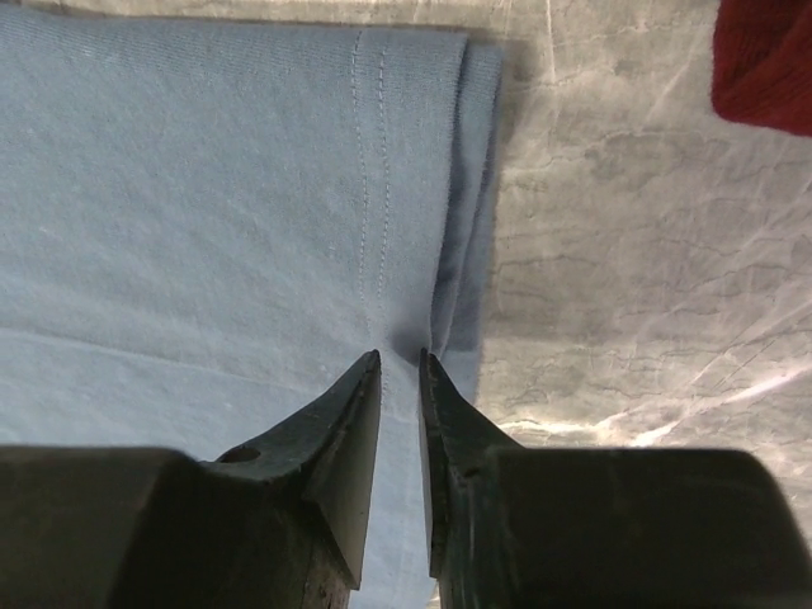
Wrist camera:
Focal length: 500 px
What is the current distance between the fingertips and the blue-grey cloth at [244, 206]?
[1] 0.490 m [2] 0.125 m [3] 0.063 m [4] 0.247 m
Answer:
[3] 0.063 m
